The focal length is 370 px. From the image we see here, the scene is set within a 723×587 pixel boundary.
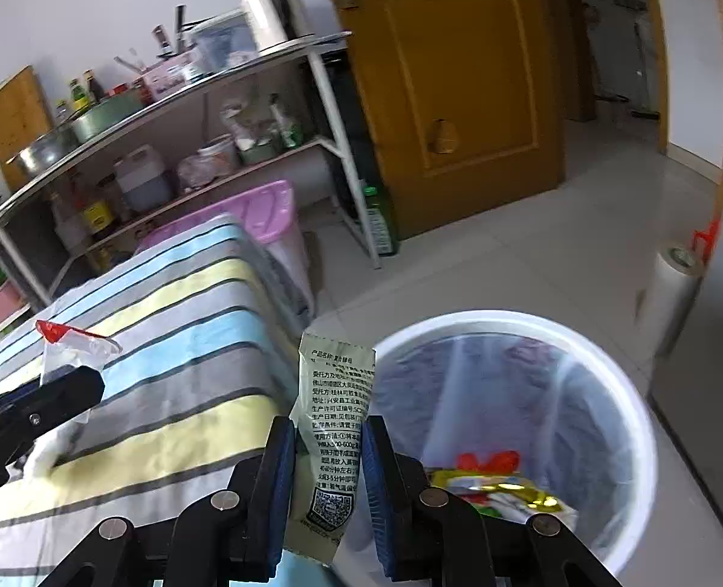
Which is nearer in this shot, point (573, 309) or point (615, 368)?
point (615, 368)

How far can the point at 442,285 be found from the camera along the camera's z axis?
108.3 cm

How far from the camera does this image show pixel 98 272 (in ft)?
3.853

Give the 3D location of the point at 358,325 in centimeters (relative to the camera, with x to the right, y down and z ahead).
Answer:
(-0.9, 8.9, 102.7)

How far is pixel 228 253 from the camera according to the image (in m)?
0.410

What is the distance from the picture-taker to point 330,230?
4.826 feet

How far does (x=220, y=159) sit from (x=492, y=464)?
3.772ft

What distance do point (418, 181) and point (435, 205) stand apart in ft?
0.379

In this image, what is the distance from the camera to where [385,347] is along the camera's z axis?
0.292 metres

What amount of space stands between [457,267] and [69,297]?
1.019 m

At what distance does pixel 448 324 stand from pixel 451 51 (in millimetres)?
1073

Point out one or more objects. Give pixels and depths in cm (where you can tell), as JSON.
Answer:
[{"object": "white bin", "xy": [623, 389], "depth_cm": 21.5}, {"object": "pale green printed packet", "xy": [333, 444], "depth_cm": 10.8}, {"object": "paper roll", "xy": [668, 293]}]

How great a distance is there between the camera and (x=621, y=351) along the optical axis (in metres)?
0.758

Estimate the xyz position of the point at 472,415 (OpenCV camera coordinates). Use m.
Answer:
(0.111, 0.116, 0.339)

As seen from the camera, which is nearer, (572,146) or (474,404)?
(474,404)

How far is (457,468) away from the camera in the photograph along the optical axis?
1.140 ft

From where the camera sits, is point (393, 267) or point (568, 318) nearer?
point (568, 318)

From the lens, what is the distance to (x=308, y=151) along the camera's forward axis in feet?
4.226
